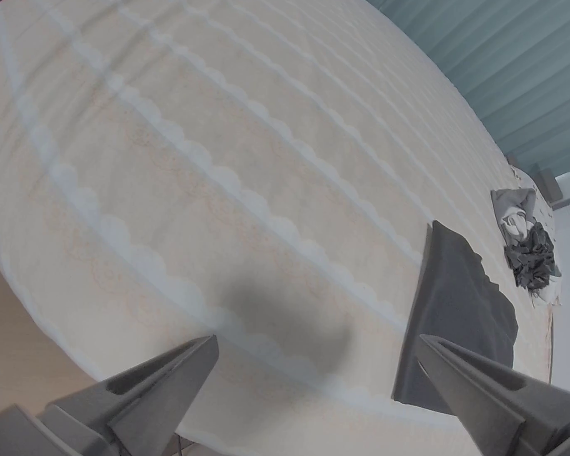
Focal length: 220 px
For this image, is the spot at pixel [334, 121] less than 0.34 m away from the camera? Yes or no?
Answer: yes
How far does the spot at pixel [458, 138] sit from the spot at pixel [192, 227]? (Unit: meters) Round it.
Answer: 0.63 m
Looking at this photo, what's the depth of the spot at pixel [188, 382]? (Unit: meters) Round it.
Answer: 0.07 m
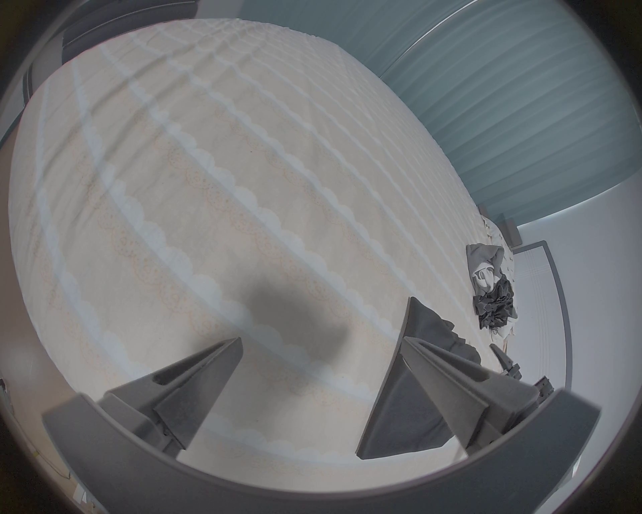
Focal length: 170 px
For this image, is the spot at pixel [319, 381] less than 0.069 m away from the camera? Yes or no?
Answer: no
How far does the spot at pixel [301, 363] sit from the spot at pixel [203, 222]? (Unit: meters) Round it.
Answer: 0.14 m
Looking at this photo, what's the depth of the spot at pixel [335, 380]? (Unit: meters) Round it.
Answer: 0.14 m
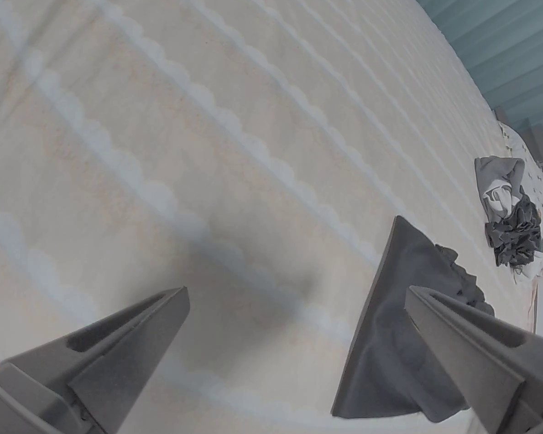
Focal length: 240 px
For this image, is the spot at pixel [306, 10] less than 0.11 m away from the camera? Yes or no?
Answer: no
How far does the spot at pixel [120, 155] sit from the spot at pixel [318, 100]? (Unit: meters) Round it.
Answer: 0.19 m
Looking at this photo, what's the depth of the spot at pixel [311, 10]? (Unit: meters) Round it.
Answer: 0.25 m
